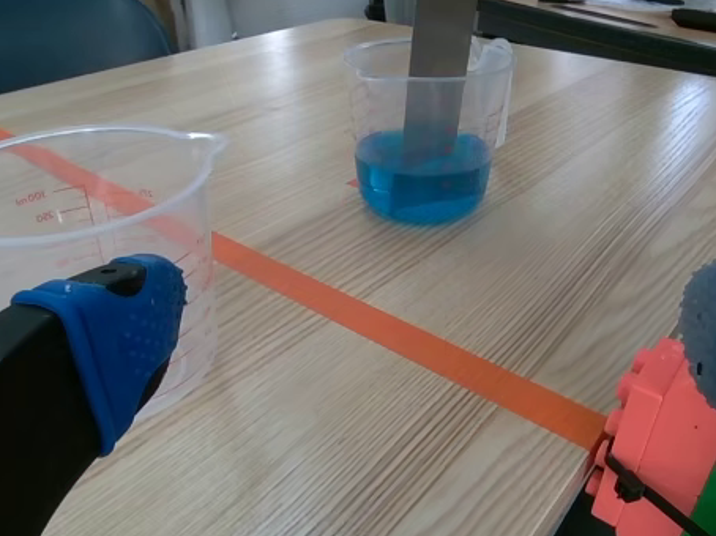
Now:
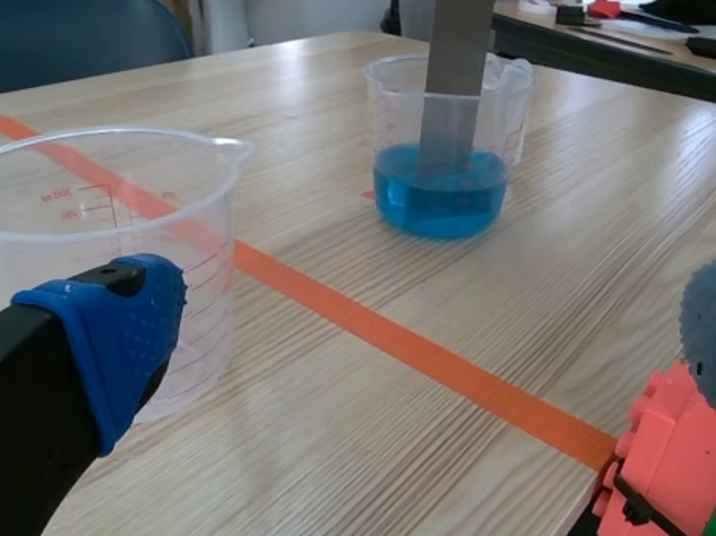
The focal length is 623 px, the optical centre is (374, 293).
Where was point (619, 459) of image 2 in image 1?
[609, 437]
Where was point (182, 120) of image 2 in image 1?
[164, 117]
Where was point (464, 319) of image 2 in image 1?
[452, 303]
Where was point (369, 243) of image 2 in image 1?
[355, 232]
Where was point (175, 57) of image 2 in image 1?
[156, 54]
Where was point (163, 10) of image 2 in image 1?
[141, 7]
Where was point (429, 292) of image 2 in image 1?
[416, 278]
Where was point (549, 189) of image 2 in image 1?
[535, 169]
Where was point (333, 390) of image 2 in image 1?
[321, 381]
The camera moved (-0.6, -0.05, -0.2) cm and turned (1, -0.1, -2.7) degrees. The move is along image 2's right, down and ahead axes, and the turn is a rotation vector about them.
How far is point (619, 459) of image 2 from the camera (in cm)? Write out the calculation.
Match in image 1: (609, 437)
Lens distortion: small
Without the rotation = (609, 437) rotated by (-1, 0.1, 2.7) degrees = (604, 460)
Disparity in x = 604 − 619 = -15 px
Pixels from centre = 604 − 374 = 230 px
Depth = (focal length × move right − pixels from centre × move ahead) ÷ disparity = (623 × (-0.6) − 230 × (-0.2)) ÷ (-15) = (-373.8 − (-46)) ÷ (-15) = -327.8 ÷ (-15) = 21.9 cm
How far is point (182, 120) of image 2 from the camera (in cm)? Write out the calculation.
Match in image 1: (164, 117)
Lens distortion: small
Without the rotation = (164, 117) rotated by (-1, 0.1, 2.7) degrees = (174, 119)
Disparity in x = 174 − 182 = -8 px, too small to triangulate
Depth ≈ 52.2 cm
